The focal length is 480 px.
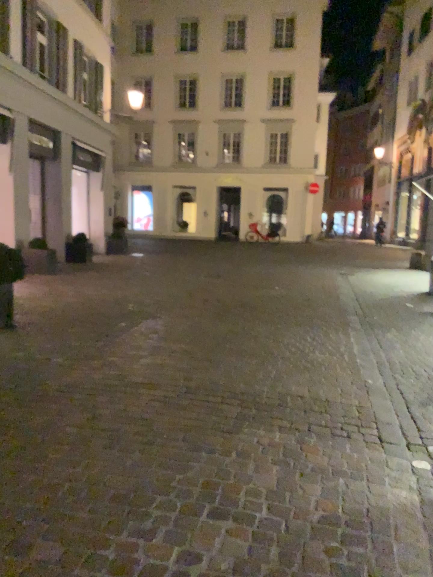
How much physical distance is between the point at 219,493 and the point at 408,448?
1296 mm

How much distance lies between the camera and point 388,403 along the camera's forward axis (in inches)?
143

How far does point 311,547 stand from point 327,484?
1.62ft

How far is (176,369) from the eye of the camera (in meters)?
4.12

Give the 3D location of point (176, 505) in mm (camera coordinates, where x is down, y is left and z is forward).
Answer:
(1039, 185, 2254)

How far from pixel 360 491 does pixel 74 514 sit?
1399 mm

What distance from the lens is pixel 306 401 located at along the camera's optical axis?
11.7 ft

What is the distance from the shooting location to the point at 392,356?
4.79 meters

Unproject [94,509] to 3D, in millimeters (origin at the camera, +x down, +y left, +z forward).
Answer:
(1039, 552, 2209)

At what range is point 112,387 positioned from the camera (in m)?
3.69

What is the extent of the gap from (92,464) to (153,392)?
1.06 metres

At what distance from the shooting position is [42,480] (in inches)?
96.0

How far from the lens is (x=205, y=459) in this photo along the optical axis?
2674 millimetres

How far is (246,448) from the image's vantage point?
282 cm

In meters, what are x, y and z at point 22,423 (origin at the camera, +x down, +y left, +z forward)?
(0.90, 1.23, 3.08)

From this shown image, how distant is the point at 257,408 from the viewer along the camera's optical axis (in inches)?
134
